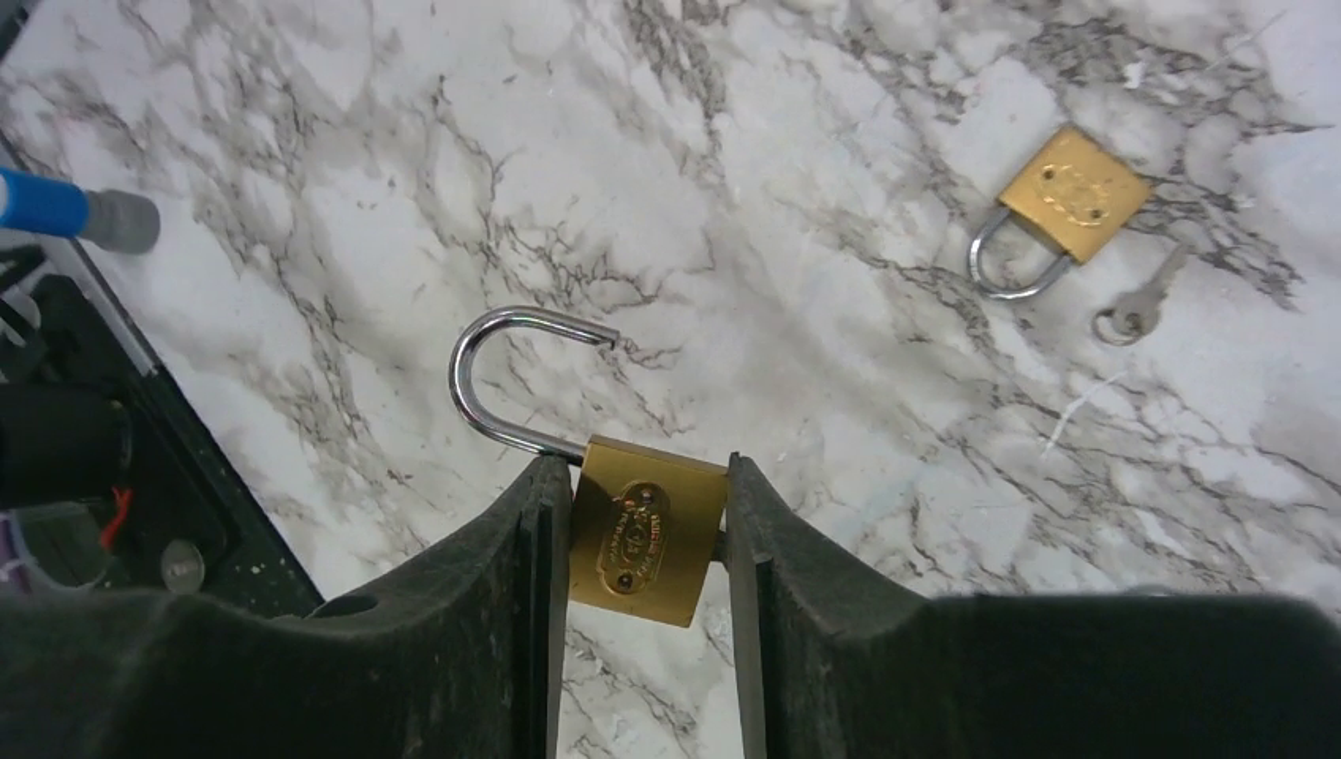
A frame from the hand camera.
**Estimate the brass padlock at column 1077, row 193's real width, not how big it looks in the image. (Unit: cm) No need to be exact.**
4 centimetres.

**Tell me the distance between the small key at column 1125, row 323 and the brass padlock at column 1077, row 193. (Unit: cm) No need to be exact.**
5 centimetres.

